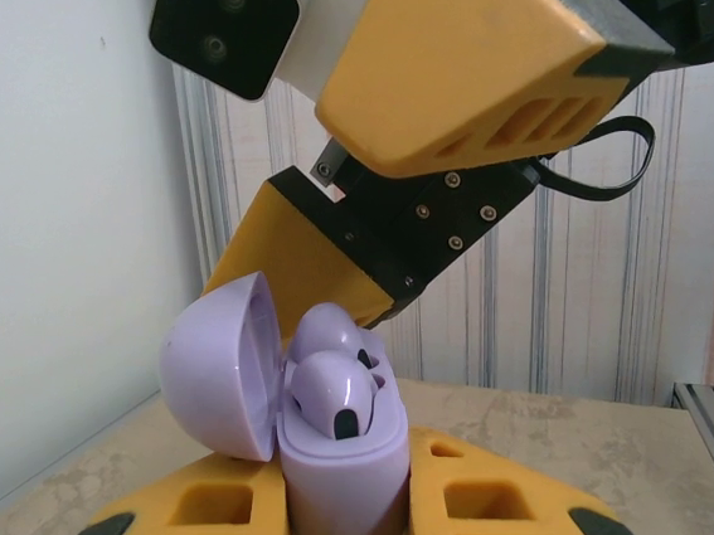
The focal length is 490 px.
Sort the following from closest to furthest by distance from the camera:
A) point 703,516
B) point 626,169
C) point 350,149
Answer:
point 350,149 < point 703,516 < point 626,169

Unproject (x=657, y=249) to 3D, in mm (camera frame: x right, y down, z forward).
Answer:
(395, -23, 650)

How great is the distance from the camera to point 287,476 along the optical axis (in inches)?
2.72

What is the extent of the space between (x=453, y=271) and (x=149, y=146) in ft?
1.78

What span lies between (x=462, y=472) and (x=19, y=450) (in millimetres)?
749

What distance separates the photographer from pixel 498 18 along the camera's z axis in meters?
0.07

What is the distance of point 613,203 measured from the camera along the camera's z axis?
2.150 ft

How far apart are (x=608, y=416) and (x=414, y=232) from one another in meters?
0.57

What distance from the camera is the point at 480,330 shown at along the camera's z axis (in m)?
0.76

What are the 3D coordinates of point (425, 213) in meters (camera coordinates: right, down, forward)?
(0.022, -0.017, 0.159)

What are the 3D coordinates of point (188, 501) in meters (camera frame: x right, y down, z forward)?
(-0.023, 0.032, 0.066)

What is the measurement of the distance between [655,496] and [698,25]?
1.495ft

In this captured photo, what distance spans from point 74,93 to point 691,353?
92.3cm

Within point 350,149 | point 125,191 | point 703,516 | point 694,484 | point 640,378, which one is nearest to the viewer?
point 350,149

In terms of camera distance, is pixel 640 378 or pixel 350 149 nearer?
pixel 350 149

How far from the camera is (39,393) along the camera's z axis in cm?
64.7

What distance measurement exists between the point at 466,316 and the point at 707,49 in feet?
1.90

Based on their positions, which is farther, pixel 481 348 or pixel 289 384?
pixel 481 348

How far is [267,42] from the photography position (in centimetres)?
15.5

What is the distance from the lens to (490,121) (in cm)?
7.2

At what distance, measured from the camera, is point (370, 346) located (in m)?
0.09

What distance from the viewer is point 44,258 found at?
25.46 inches

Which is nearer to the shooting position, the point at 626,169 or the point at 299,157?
the point at 626,169
